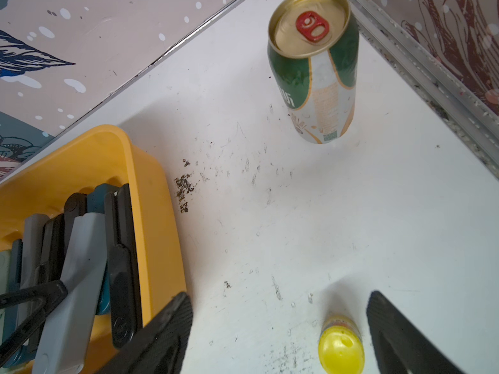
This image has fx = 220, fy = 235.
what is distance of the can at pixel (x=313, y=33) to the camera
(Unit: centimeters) 13.8 cm
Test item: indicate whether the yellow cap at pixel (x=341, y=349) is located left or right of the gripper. right
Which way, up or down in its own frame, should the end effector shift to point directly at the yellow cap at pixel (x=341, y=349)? down
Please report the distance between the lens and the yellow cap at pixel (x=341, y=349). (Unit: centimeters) 15.7 cm
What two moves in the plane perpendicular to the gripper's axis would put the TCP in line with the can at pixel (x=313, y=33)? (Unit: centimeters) 2.0 cm right, 10.5 cm up
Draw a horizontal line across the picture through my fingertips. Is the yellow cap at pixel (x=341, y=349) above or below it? below
